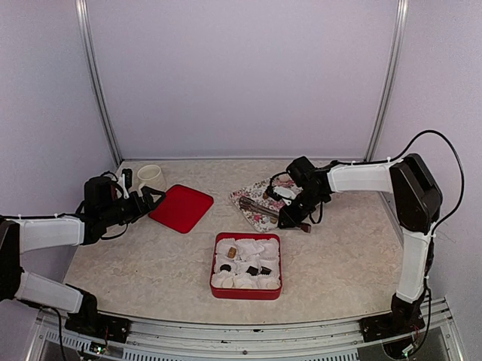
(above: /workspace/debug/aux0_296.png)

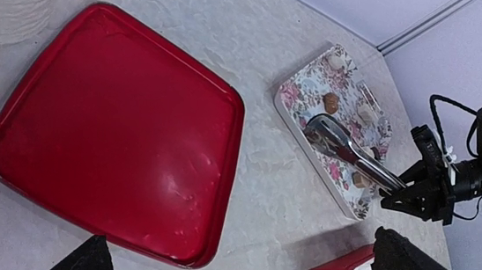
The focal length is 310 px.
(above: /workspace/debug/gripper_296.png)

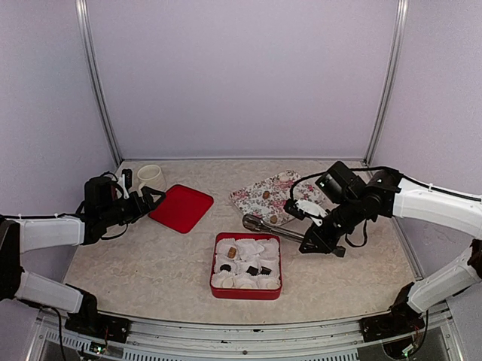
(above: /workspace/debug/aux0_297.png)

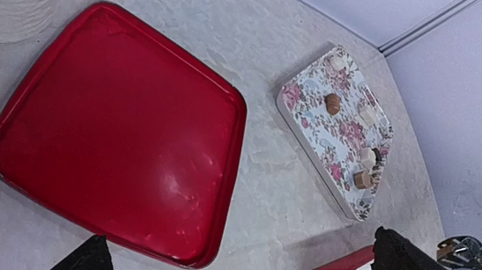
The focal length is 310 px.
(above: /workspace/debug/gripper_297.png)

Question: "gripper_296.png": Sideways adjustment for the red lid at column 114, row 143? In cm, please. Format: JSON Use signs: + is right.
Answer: {"right_cm": -9.4}

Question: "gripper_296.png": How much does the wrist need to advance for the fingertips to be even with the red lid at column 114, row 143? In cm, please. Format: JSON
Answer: {"result_cm": 12.3}

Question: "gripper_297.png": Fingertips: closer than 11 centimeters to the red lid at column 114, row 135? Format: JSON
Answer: {"result": false}

